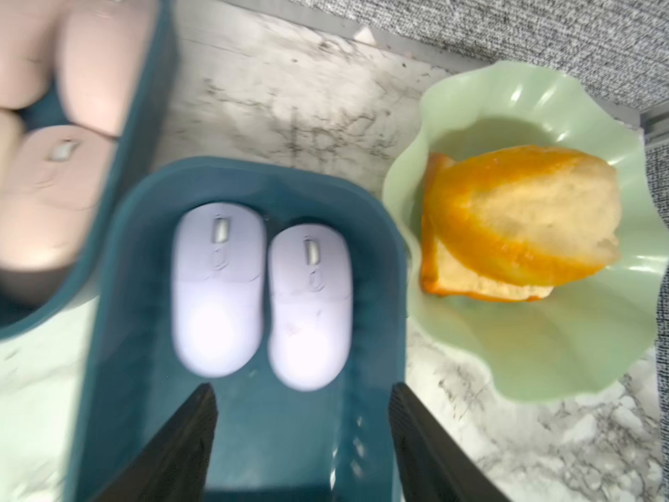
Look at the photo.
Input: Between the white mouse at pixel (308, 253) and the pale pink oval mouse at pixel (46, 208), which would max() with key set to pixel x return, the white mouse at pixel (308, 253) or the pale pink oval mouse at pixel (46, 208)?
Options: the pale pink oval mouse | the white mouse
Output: the white mouse
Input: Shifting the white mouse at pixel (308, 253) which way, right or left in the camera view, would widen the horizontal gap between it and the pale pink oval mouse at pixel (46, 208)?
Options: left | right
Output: right
